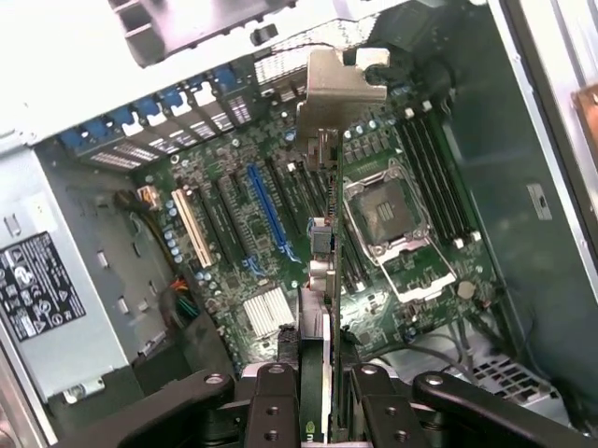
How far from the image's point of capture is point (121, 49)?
15.86 inches

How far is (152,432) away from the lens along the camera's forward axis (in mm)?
79

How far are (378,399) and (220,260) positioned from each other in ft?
1.066

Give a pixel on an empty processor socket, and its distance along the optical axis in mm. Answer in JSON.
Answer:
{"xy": [388, 219], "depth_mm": 397}

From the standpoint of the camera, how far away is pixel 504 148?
0.307 m

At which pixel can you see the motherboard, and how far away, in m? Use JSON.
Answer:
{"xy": [234, 281], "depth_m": 0.398}

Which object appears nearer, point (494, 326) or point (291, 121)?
point (291, 121)

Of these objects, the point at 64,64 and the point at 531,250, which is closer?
the point at 531,250

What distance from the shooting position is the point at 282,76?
352 millimetres

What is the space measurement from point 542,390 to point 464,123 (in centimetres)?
26.4

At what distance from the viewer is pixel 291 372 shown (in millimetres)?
104

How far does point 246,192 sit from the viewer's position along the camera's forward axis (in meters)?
0.394

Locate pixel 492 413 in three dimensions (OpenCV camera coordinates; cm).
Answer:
(4.5, 4.3, 8.3)

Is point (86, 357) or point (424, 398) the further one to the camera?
point (86, 357)

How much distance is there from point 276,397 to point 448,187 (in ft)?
1.184

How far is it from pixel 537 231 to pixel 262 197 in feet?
0.832

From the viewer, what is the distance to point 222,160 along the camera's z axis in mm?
393

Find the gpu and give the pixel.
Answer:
[322,309]

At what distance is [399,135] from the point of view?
15.57 inches

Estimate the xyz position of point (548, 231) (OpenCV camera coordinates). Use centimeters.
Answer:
(19.9, 0.2, 29.0)
